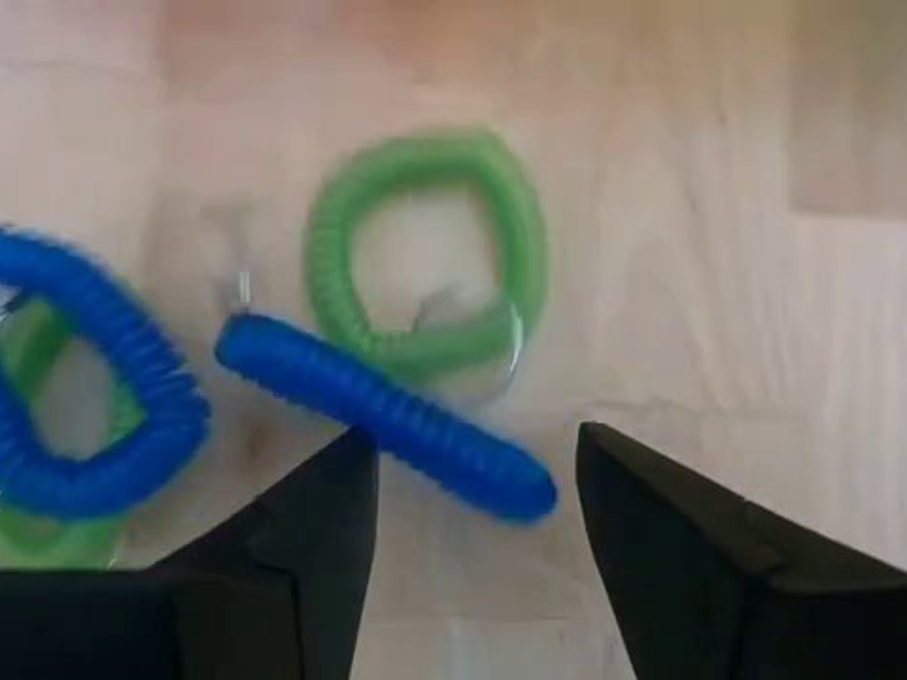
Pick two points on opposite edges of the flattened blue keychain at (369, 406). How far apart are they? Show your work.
Actual size ≈ 6.7 cm
Edge pixels: (223, 327), (553, 507)
Size in the image = √((553 - 223)² + (507 - 327)²) = 376 px
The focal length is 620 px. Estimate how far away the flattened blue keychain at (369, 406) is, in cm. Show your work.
Distance from the camera = focal length · actual size / size in the image = 620 · 6.7 / 376 = 11.0 cm
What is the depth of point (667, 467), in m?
0.08
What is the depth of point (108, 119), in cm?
12.5
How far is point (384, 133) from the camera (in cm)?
13.0
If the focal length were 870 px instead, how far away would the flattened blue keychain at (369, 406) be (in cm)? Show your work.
Distance from the camera = focal length · actual size / size in the image = 870 · 6.7 / 376 = 15.5 cm
